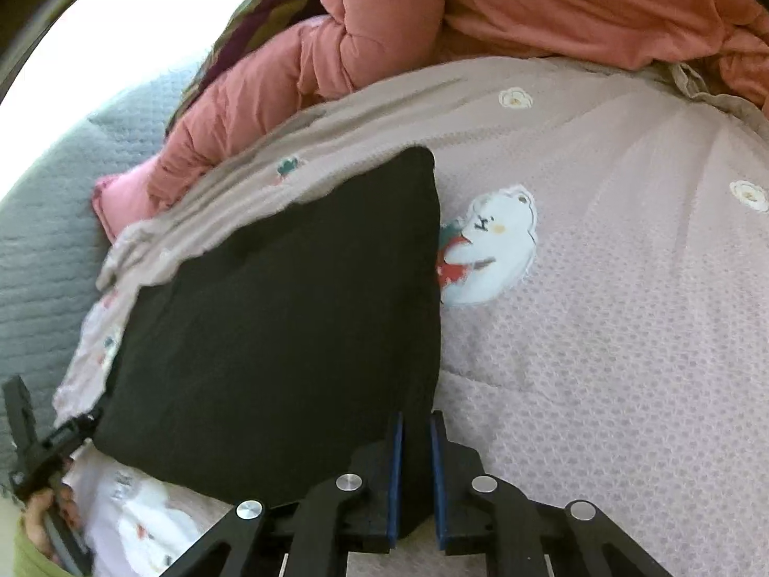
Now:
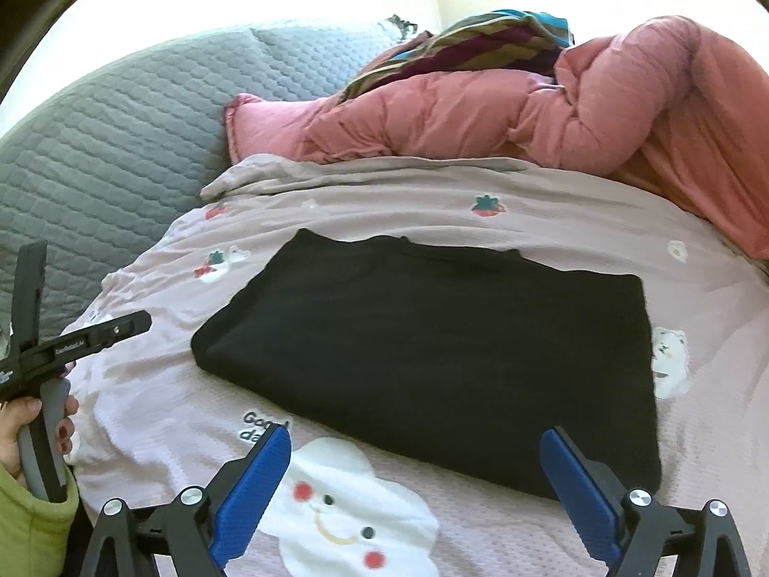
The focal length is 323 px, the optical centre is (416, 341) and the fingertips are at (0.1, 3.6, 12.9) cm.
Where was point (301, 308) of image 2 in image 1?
[129, 366]
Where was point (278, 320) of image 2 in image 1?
[117, 386]
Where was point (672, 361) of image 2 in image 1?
[506, 235]
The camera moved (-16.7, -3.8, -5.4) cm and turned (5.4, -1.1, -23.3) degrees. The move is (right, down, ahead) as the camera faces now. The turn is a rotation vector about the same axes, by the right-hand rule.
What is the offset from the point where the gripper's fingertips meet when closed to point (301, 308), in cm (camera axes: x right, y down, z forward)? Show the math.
Same point in image 1: (129, 366)
Lens distortion: too large to triangulate
Estimated depth ≈ 29.0 cm
Right of the camera ≈ -10.8 cm
Down from the camera ≈ -3.2 cm
Offset = (right, down, depth) − fingertips = (-10.8, -3.2, 29.0) − (0.1, 3.6, 12.9) = (-10.9, -6.8, 16.1) cm
Would closing now pinch that exact spot? no
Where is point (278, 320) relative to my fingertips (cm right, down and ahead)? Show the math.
Same point in image 1: (117, 386)
Lens distortion: too large to triangulate
Estimated depth ≈ 27.9 cm
Right of the camera ≈ -12.8 cm
Down from the camera ≈ -2.0 cm
Offset = (right, down, depth) − fingertips = (-12.8, -2.0, 27.9) − (0.1, 3.6, 12.9) = (-12.9, -5.6, 15.0) cm
Would closing now pinch that exact spot? no
